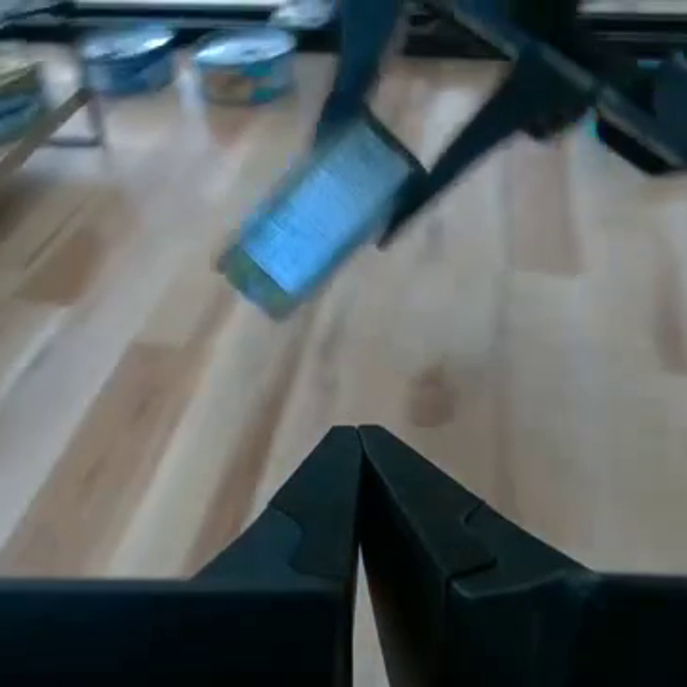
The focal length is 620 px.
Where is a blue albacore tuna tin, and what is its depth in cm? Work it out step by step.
Location: (245, 58)
Edge pixels: (195, 66), (292, 66)
Size in pixels = 292 - 195 = 97 px
True size ≈ 7.9 cm
Depth = focal length * true size / size in pixels = 620 * 7.9 / 97 = 50.5 cm
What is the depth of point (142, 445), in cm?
26.4
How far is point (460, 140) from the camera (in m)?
0.207
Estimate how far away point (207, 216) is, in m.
0.388
